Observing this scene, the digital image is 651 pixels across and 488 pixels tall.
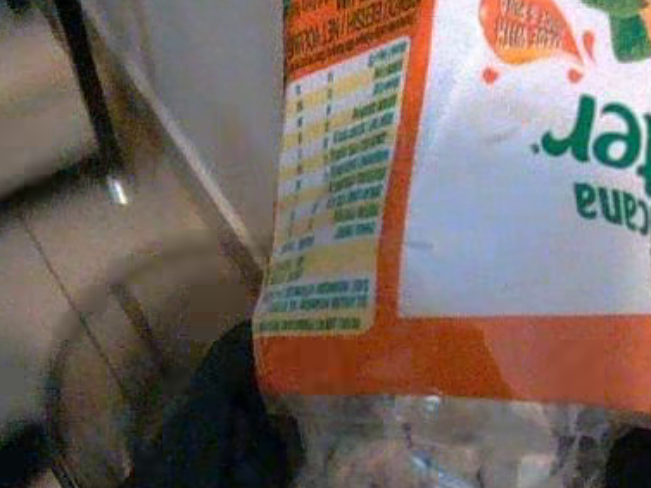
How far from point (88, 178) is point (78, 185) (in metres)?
0.01

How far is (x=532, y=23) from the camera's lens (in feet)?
0.23

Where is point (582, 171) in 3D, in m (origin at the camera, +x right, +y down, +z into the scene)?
(0.024, -0.007, 0.066)

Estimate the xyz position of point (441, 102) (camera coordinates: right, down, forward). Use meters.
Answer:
(0.011, -0.013, 0.068)

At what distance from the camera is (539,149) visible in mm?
66

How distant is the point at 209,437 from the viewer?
6.8 centimetres

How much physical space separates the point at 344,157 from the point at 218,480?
34 mm

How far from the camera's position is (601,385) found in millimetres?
65

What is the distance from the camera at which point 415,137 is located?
6.8 cm

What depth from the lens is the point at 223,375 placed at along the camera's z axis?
2.91 inches

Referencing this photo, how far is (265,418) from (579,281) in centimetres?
3.5

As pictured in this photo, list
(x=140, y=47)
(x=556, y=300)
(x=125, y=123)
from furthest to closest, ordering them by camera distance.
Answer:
(x=125, y=123)
(x=140, y=47)
(x=556, y=300)

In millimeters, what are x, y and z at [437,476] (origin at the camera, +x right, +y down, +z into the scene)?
(12, 24, 70)

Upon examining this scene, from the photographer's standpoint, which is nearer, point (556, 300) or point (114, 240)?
point (556, 300)

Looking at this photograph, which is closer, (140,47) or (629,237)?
(629,237)

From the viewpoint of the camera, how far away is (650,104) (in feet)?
0.22

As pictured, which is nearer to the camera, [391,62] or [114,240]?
[391,62]

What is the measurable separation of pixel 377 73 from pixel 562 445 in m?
0.04

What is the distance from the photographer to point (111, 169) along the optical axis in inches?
35.87

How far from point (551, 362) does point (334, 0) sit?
4.5 centimetres

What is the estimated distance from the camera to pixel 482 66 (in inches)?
2.65

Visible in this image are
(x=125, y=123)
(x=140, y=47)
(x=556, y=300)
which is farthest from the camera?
(x=125, y=123)
